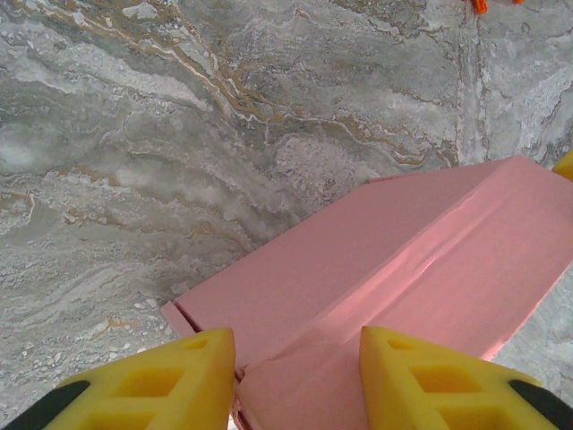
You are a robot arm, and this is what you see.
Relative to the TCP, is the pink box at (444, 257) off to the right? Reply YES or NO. YES.
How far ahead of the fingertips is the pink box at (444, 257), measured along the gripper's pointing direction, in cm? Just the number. 3
